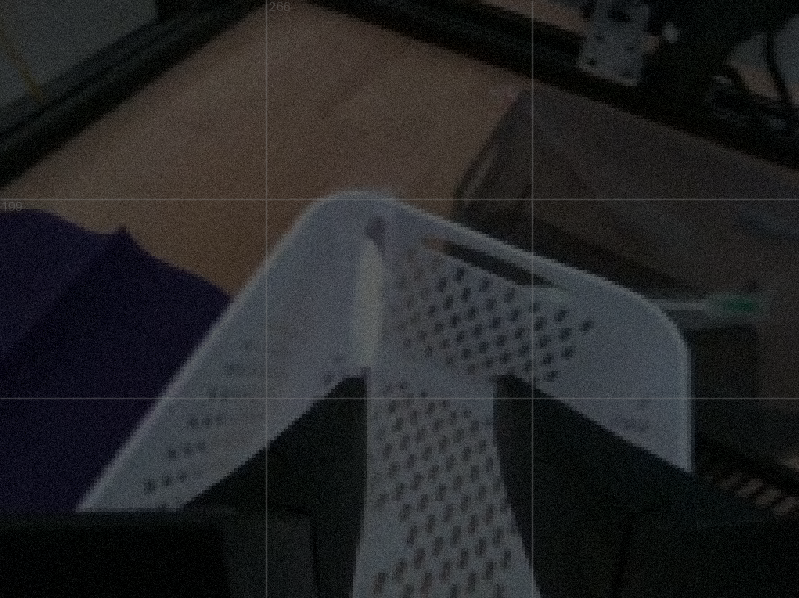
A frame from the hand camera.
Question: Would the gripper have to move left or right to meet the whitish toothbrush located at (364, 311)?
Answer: left

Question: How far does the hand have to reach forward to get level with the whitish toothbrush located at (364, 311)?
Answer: 3.6 inches

